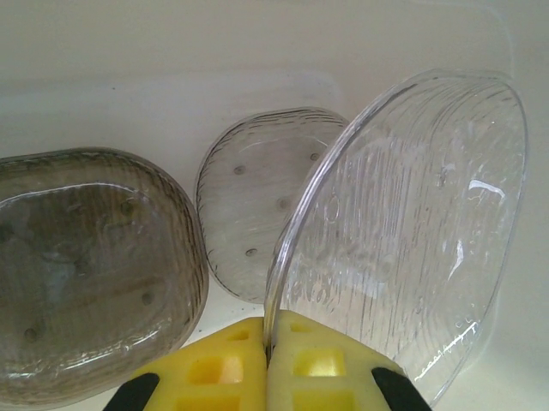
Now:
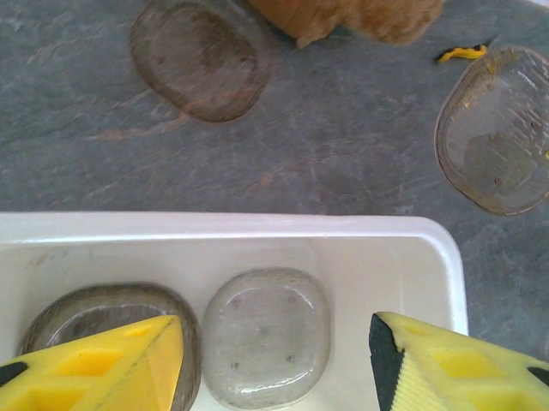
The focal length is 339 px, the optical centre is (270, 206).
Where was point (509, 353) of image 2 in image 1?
on the gripper
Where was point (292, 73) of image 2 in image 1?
out of view
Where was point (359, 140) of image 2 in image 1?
out of view
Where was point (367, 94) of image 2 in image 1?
out of view
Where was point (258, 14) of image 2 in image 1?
out of view
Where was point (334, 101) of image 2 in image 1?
out of view
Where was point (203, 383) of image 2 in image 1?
[212, 279]
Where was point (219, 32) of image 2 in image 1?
out of view
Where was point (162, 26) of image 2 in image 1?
out of view
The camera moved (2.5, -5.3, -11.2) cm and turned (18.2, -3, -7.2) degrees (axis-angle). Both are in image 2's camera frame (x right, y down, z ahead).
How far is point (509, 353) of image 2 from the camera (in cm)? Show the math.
Same point in image 1: it moves with the camera, so can't triangulate
Depth by eye: about 6.7 cm
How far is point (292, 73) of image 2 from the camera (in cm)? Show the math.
Same point in image 1: out of view, so can't triangulate
Depth by eye: about 40.5 cm
